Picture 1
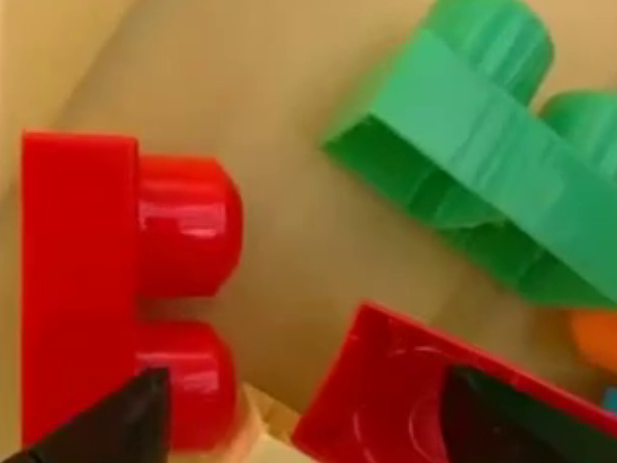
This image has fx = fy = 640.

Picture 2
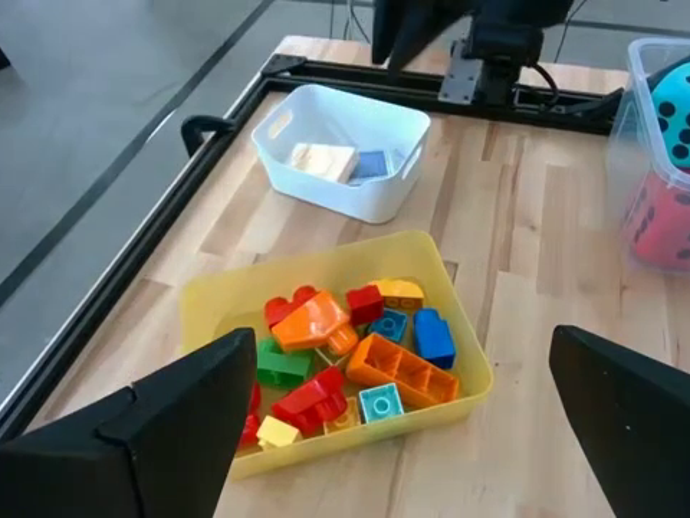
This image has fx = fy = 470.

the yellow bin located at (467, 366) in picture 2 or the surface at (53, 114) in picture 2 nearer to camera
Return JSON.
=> {"result": "yellow bin located at (467, 366) in picture 2"}
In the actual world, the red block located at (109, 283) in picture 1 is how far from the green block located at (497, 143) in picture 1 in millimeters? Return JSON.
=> {"result_mm": 73}
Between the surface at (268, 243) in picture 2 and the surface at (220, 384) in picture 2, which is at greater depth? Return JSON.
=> {"result": "surface at (268, 243) in picture 2"}
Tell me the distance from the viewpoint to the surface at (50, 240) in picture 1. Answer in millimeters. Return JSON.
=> {"result_mm": 104}
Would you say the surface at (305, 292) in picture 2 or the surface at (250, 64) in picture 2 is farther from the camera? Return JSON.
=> {"result": "surface at (250, 64) in picture 2"}
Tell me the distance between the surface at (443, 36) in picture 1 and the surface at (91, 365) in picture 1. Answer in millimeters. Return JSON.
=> {"result_mm": 88}
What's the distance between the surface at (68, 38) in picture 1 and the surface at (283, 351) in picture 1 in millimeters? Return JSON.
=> {"result_mm": 82}
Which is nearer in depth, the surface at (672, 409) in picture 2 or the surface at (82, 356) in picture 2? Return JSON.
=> {"result": "surface at (672, 409) in picture 2"}
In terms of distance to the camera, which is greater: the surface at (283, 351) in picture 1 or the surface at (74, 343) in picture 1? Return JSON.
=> {"result": "surface at (283, 351) in picture 1"}
